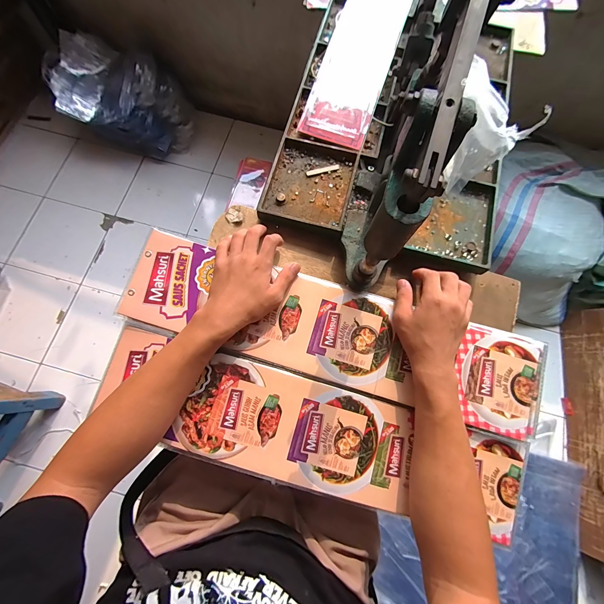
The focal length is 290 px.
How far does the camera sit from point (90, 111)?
128.8 centimetres

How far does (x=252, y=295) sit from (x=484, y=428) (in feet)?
1.17

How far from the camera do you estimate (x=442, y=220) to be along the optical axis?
45.7 centimetres

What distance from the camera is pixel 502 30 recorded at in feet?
1.88

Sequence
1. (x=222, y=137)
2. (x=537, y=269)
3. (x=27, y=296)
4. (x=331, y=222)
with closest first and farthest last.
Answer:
(x=331, y=222) → (x=537, y=269) → (x=27, y=296) → (x=222, y=137)

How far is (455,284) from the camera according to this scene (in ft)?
1.26

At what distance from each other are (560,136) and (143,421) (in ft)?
5.16

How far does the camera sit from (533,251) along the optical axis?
0.96 metres

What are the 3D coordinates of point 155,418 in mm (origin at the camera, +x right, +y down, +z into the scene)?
(-168, 135, 333)

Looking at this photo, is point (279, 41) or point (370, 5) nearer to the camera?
point (370, 5)

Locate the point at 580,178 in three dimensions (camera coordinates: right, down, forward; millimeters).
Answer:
(984, -438, 1022)

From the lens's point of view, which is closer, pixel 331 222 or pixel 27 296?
pixel 331 222

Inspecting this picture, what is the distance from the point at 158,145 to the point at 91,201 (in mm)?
407

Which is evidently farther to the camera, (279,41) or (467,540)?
(279,41)

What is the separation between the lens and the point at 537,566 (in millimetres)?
943

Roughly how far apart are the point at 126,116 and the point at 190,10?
0.46 m

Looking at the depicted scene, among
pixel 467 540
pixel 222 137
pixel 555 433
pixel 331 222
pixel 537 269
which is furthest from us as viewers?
pixel 222 137

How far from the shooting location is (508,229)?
97.8 cm

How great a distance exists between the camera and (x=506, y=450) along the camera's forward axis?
15.53 inches

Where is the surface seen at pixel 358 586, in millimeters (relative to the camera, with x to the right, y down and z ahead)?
(78, 390, 396)

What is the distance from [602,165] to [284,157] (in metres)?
1.37

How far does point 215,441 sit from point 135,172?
4.734ft

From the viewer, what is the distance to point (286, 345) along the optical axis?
40.1 centimetres
